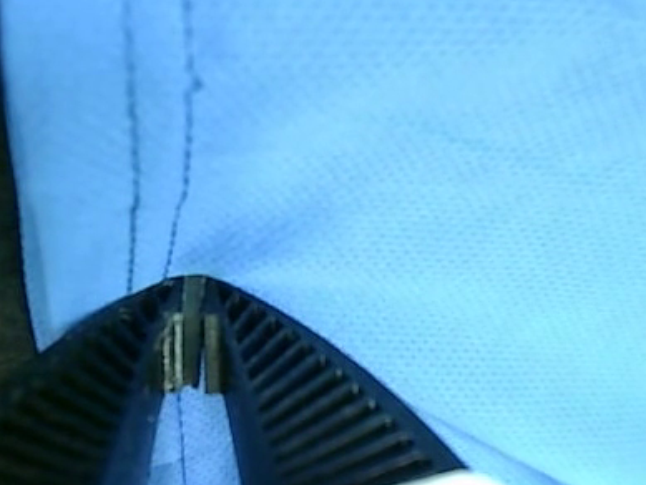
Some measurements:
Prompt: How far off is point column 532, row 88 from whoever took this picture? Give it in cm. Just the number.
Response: 11.8

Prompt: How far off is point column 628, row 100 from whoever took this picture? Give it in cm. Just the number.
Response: 12.5

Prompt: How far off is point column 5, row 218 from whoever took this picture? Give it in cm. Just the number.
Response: 12.2

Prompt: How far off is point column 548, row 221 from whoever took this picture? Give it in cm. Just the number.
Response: 13.4

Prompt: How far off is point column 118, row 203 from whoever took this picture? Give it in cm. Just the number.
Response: 11.0

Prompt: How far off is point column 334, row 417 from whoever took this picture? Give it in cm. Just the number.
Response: 9.3

